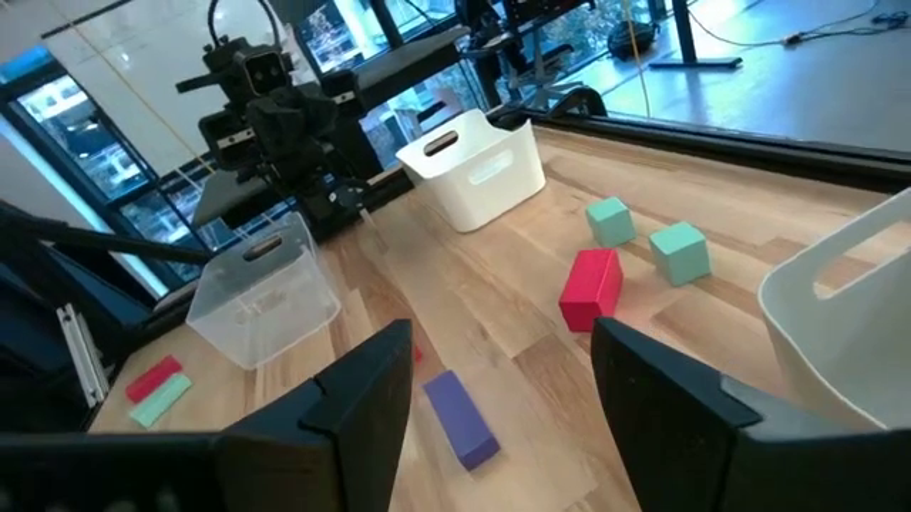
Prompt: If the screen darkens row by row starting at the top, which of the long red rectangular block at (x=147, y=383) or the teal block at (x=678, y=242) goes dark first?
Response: the teal block

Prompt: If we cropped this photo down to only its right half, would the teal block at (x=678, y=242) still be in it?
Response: yes

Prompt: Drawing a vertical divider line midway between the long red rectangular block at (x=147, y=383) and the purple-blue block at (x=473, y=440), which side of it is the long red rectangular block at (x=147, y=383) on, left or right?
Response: left

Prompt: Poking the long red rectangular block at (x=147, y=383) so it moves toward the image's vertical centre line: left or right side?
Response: left

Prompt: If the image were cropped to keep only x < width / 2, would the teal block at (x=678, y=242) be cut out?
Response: yes

